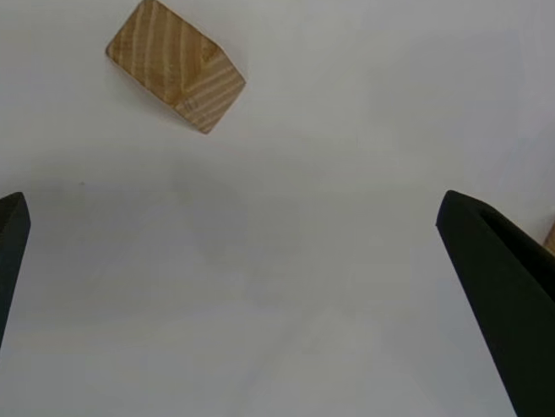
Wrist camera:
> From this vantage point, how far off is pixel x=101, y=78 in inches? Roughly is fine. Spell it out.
seven inches
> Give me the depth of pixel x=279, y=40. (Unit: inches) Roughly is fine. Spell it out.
eight inches
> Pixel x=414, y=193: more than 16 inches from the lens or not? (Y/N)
N
